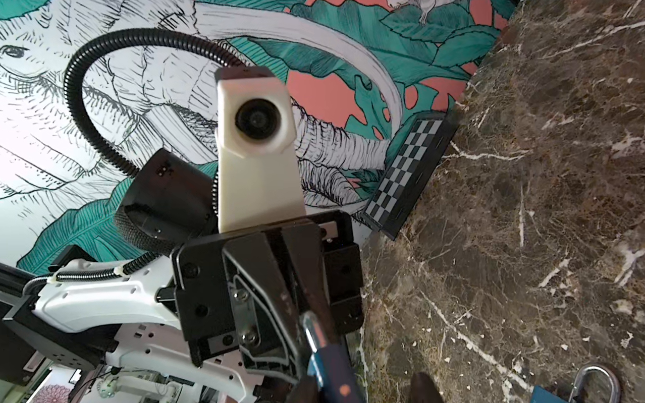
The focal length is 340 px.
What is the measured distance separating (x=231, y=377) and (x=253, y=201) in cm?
36.5

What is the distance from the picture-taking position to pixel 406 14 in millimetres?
676

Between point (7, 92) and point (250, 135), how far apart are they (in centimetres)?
71.8

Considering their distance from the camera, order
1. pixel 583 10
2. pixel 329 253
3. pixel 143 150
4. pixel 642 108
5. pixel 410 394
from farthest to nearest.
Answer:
pixel 143 150 → pixel 583 10 → pixel 642 108 → pixel 329 253 → pixel 410 394

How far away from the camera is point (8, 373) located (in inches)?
31.76

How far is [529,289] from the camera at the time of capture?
343mm

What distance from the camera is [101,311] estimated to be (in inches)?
14.51

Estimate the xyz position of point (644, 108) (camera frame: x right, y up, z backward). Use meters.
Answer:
(0.334, 0.091, -0.313)

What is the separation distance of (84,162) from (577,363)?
0.825m

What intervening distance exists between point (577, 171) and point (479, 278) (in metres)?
0.163

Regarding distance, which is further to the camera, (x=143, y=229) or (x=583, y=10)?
(x=583, y=10)

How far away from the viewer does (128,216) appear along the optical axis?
9.52 inches

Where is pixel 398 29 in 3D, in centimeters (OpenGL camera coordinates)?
(16.1, 33.2, -68.3)

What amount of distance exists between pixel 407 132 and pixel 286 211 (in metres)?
0.608

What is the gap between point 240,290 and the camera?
0.567 ft

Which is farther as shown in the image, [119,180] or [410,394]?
[119,180]

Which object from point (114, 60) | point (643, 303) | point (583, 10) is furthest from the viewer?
point (114, 60)

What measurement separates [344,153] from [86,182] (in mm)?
514

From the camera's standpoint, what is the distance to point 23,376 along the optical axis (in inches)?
32.20

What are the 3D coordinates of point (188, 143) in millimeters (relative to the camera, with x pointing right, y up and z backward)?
(-261, 108, -712)

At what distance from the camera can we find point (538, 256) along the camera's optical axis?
35.1 cm

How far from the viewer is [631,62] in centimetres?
35.1

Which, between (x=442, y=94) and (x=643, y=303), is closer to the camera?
(x=643, y=303)
